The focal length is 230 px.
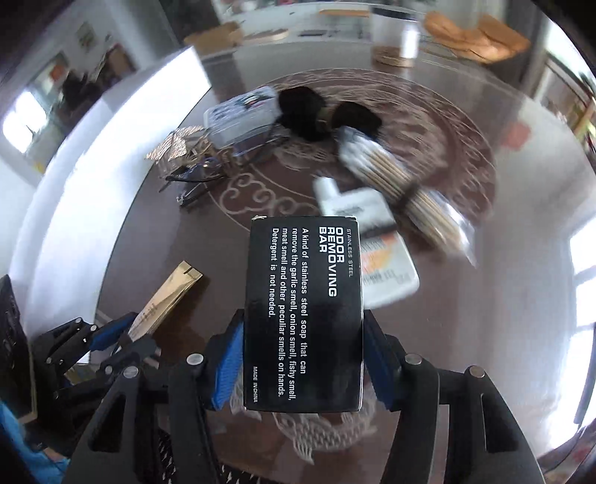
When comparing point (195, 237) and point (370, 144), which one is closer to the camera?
point (370, 144)

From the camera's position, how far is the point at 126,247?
0.700ft

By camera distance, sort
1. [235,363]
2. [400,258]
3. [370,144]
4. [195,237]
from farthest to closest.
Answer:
[195,237] → [370,144] → [400,258] → [235,363]

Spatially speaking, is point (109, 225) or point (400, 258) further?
point (109, 225)

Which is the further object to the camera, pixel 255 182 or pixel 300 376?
pixel 255 182

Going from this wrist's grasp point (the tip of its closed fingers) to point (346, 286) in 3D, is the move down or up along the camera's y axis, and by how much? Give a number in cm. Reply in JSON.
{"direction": "up", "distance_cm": 2.2}

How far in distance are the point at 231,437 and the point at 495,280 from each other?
258 mm

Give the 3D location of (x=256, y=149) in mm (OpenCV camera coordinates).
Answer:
(-49, -118, 230)

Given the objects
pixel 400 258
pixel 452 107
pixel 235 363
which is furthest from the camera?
pixel 452 107

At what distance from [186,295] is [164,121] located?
0.307 metres

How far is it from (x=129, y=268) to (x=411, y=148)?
0.334 meters

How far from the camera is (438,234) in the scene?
149 mm

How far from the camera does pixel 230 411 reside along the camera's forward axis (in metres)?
0.144

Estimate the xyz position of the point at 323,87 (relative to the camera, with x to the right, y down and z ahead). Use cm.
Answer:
(3.1, -24.2, 26.4)

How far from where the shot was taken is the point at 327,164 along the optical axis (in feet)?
0.687

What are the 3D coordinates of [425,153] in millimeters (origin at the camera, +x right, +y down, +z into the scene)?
(131, -110, 201)

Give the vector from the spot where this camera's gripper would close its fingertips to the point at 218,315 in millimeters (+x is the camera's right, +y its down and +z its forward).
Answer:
(-68, 11, 43)

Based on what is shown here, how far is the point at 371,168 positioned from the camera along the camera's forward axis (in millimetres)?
166

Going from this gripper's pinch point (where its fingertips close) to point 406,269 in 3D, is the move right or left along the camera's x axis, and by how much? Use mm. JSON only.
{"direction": "right", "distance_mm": 66}

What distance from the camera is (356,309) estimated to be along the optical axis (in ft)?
0.342

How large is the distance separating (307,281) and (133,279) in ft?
0.664

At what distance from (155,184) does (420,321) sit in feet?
1.050

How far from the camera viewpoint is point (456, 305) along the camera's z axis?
0.149 meters

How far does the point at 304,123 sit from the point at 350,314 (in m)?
0.193

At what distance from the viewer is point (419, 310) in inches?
6.02

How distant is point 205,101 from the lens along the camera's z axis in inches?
11.70

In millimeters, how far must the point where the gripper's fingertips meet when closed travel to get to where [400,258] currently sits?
73
